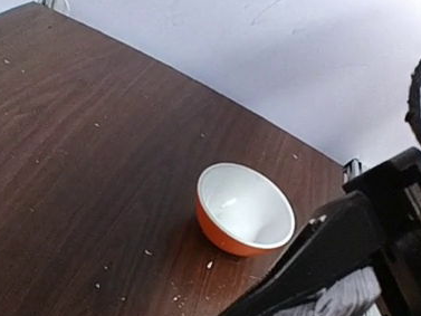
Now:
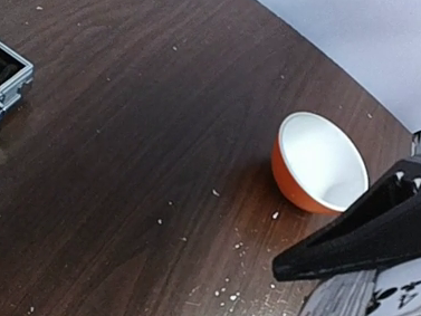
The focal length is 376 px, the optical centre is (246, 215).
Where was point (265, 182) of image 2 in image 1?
[195, 236]
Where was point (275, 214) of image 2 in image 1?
[209, 264]
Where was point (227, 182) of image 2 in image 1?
[158, 241]
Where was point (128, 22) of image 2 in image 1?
[52, 106]
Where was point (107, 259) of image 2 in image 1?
out of view
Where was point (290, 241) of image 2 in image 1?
[228, 286]
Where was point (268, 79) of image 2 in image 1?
[189, 140]
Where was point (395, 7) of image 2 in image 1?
[302, 48]
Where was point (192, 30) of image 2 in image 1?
[112, 105]
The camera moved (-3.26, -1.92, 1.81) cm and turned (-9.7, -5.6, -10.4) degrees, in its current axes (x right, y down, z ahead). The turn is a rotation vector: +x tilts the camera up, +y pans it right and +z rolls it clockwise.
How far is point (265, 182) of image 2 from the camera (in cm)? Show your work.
Same point in image 1: (195, 236)
Lens distortion: small
Without the rotation = (195, 236) rotated by (9.7, 5.6, 10.4) degrees = (235, 166)
Parallax in x = 235 - 265 = -30 px
Pixels from centre = 235 - 246 = -11 px
Depth = (focal length × move right - pixels from centre × move ahead) / parallax = (376 × (-3.26) - (-11) × 1.81) / (-30) = (-1225.76 - (-19.91)) / (-30) = -1205.85 / (-30) = 40.2 cm
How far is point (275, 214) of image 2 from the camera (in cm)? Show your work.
Same point in image 1: (209, 264)
Lens distortion: small
Without the rotation = (209, 264) rotated by (9.7, 5.6, 10.4) degrees = (243, 196)
Parallax in x = 243 - 275 = -32 px
Pixels from centre = 243 - 246 = -3 px
Depth = (focal length × move right - pixels from centre × move ahead) / parallax = (376 × (-3.26) - (-3) × 1.81) / (-32) = (-1225.76 - (-5.43)) / (-32) = -1220.33 / (-32) = 38.1 cm
